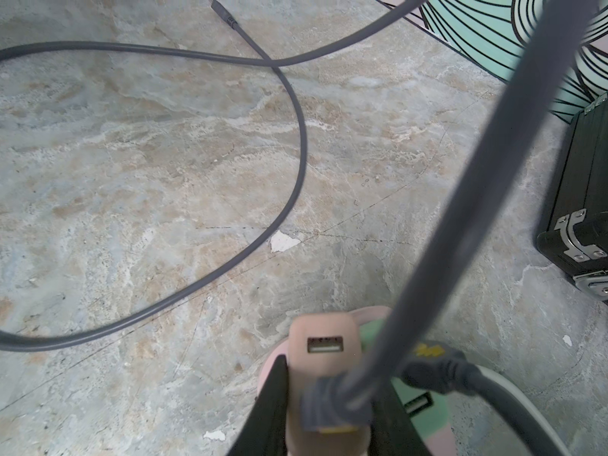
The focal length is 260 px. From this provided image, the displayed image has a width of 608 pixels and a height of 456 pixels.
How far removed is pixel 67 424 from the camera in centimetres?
14.3

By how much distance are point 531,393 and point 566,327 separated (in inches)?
2.80

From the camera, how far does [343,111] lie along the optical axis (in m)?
0.252

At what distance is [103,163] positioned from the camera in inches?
7.66

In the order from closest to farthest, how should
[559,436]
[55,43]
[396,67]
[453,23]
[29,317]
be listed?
[29,317] < [559,436] < [55,43] < [396,67] < [453,23]

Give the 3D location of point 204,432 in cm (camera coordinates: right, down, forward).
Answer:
(-5.5, 10.7, 15.0)

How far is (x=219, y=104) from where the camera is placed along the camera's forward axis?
22.9 cm

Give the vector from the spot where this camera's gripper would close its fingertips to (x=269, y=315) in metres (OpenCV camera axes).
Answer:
(-0.030, 0.005, 0.081)

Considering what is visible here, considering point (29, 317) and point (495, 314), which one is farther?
point (495, 314)

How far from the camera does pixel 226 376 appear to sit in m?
0.160

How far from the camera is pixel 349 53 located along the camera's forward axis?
0.926ft

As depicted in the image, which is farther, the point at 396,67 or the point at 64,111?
the point at 396,67

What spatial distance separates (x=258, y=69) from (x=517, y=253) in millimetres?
298

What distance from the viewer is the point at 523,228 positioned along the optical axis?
0.239 m

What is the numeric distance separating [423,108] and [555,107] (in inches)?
8.49

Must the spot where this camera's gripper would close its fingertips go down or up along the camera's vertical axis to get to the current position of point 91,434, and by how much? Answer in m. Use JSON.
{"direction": "down", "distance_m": 0.050}

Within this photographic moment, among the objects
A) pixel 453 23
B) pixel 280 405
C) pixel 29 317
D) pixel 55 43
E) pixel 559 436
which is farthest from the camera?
pixel 453 23

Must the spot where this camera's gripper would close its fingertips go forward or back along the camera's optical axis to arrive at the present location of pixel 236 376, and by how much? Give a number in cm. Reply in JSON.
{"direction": "forward", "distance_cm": 6.6}

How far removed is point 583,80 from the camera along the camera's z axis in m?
0.288

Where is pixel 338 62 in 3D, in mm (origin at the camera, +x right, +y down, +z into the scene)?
(38, -167, 274)

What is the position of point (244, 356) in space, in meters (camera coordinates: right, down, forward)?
(-0.037, 0.075, 0.166)

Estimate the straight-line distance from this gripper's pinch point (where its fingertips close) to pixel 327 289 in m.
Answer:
0.094

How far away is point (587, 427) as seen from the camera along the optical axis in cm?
18.6

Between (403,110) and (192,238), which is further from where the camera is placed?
(403,110)

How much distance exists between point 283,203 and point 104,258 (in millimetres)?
122

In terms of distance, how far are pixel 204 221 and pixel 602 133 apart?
36.6 cm

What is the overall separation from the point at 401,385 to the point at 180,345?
0.129 m
